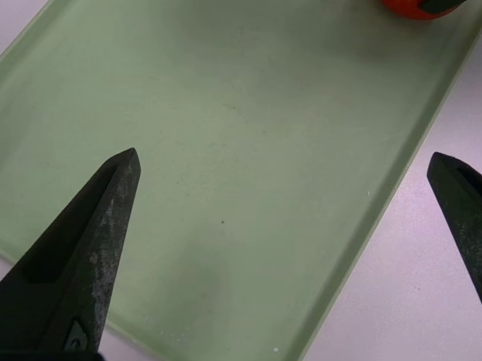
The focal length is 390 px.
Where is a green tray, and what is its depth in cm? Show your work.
Location: (236, 65)
Endpoints: (40, 12), (384, 206)
Size in pixels = √((384 - 40)² + (206 - 12)²) = 395 px
Actual size ≈ 27.3 cm
Depth = focal length · actual size / size in pixels = 390 · 27.3 / 395 = 27.0 cm
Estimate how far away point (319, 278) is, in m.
0.256
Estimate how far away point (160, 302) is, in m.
0.244
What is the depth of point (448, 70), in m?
0.293
